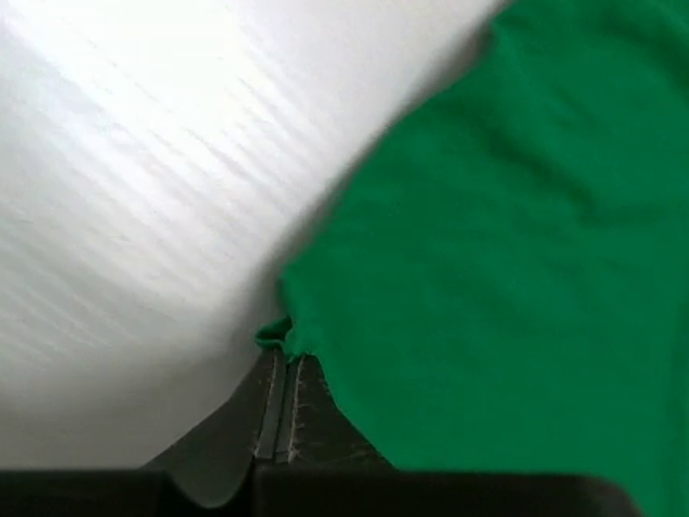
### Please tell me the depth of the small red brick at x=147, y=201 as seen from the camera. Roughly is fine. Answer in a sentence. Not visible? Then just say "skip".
skip

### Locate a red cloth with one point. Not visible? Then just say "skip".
skip

